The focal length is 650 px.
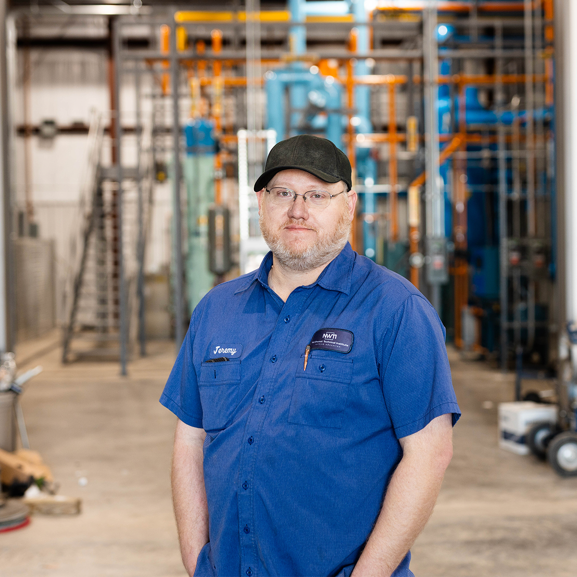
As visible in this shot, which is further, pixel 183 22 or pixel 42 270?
pixel 42 270

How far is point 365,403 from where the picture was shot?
158 cm

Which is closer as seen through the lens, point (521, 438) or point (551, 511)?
point (551, 511)

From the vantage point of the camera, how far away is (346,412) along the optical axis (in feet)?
5.18

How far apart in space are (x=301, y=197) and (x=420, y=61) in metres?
8.16

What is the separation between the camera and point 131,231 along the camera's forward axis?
47.7 feet

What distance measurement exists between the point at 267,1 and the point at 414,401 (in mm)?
15602

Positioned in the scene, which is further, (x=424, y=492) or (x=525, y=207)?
(x=525, y=207)

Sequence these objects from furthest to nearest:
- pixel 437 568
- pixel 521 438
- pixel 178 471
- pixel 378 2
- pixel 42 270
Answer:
1. pixel 42 270
2. pixel 378 2
3. pixel 521 438
4. pixel 437 568
5. pixel 178 471

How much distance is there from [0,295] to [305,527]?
4.26 metres

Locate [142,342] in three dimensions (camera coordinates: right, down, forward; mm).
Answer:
(-2514, 921, 11094)

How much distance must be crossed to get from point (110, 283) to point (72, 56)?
286 inches

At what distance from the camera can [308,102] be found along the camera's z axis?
27.8ft

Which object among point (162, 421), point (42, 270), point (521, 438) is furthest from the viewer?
point (42, 270)

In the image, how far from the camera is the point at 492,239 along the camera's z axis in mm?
11516

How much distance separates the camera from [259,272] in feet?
6.03

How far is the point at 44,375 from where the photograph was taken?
9.50 metres

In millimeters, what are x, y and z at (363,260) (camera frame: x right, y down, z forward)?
(209, -79, 1810)

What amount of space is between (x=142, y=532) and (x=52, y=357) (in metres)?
8.10

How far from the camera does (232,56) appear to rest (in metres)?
8.39

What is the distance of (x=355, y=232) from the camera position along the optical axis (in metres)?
11.7

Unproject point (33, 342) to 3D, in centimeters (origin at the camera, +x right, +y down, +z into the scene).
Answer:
(-518, 109, 1316)

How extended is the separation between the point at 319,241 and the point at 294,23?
767 centimetres
